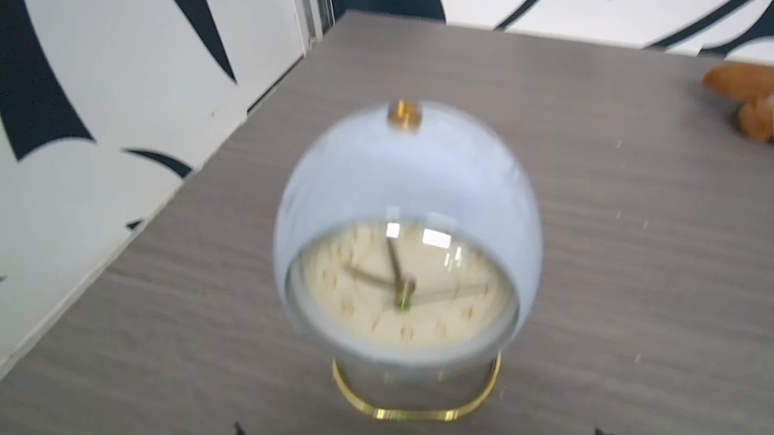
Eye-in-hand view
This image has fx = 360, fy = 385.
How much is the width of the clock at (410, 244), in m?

roughly 0.078 m

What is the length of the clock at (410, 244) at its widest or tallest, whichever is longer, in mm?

Probably 114 mm.

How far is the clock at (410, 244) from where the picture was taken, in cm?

About 9.4 cm.

